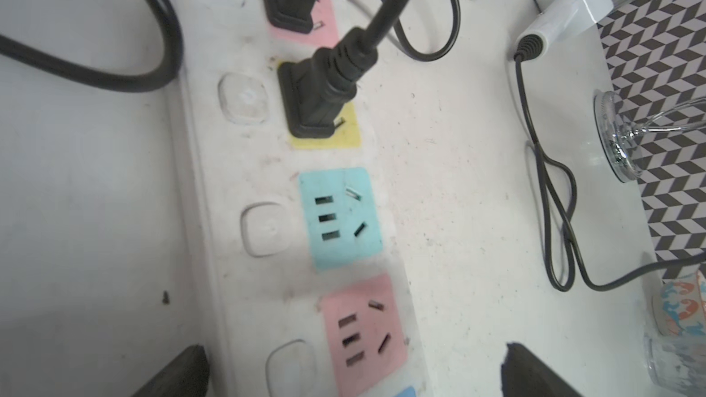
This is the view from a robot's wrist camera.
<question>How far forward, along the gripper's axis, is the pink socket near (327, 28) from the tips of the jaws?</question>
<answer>Around 4in</answer>
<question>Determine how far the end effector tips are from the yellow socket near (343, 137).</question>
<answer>Around 3in</answer>
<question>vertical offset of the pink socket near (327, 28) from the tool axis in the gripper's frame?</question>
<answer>3in up</answer>
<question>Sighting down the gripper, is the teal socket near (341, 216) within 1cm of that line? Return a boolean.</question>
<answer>False</answer>
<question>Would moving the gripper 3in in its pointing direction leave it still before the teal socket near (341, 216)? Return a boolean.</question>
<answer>False</answer>
